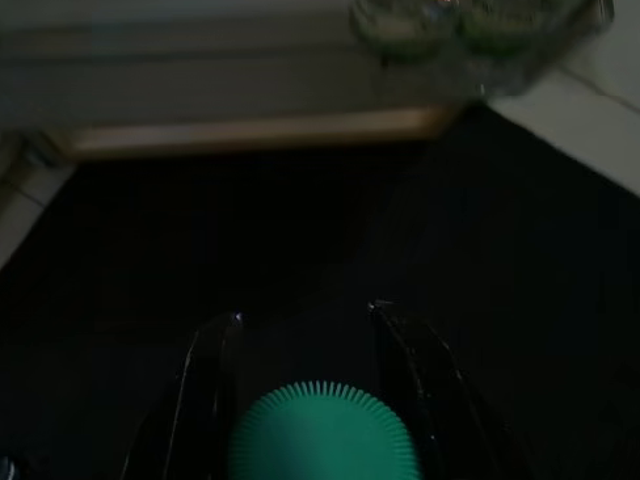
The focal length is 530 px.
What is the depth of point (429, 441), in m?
0.07
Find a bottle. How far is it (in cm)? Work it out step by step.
Position in the image: (324, 464)
Opposite edges: (228, 468), (420, 468)
Size in pixels = 420 - 228 = 192 px
True size ≈ 2.6 cm
Depth = focal length × true size / size in pixels = 530 × 2.6 / 192 = 7.2 cm
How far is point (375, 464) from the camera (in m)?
0.07
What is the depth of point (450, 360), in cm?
8.3
